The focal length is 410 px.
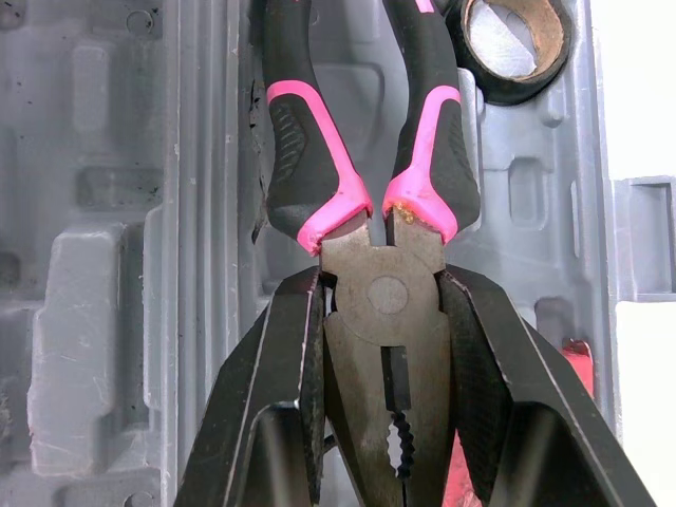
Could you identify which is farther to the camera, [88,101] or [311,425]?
[88,101]

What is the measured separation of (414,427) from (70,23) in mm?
143

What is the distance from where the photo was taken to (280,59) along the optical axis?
0.331 feet

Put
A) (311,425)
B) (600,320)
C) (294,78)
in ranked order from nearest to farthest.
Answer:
(311,425)
(294,78)
(600,320)

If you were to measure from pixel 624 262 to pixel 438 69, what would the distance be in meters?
0.097

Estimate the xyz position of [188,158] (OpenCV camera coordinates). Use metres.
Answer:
(-0.043, -0.027, 0.120)

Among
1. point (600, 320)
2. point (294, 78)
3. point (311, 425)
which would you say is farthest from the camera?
point (600, 320)

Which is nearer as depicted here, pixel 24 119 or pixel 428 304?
pixel 428 304

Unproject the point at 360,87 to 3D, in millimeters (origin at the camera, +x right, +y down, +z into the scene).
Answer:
(7, -54, 135)

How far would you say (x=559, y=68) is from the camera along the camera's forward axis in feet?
0.468

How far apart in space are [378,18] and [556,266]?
0.338 ft

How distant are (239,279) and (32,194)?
0.064 meters

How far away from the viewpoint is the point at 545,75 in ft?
0.460

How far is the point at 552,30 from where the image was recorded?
5.58 inches

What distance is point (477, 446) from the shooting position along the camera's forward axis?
6.7cm

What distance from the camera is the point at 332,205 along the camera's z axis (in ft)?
0.282

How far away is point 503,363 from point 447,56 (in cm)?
8.0

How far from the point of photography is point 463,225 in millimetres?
92

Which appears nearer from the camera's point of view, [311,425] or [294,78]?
[311,425]

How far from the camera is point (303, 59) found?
0.333 ft

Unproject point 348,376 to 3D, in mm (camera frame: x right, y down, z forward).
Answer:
(2, 23, 78)

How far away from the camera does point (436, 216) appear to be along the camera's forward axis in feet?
0.290

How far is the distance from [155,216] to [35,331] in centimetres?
4.6
